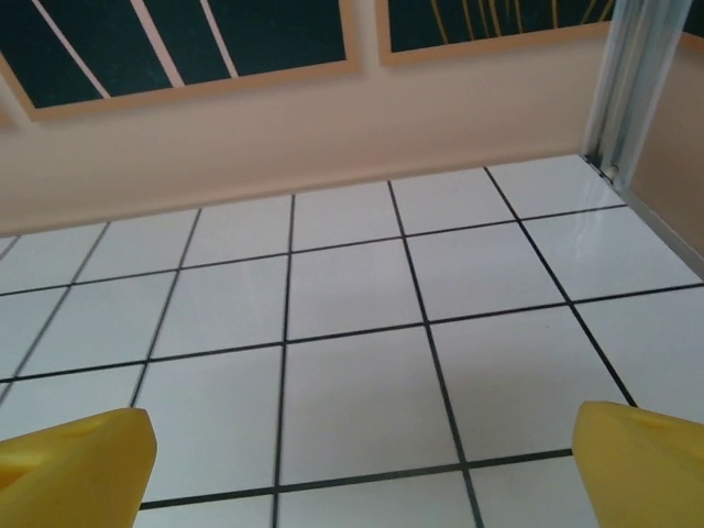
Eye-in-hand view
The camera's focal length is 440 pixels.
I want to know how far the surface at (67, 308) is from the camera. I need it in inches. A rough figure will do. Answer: Approximately 14 in.
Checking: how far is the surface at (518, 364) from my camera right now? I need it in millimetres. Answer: I'd say 270 mm.
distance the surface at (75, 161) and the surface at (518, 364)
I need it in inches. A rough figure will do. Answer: Roughly 18 in in a straight line.
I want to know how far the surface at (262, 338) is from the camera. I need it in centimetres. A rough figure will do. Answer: Maybe 31 cm.
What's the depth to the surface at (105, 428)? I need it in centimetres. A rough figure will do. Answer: About 8 cm.
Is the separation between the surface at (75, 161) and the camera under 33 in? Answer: Yep.
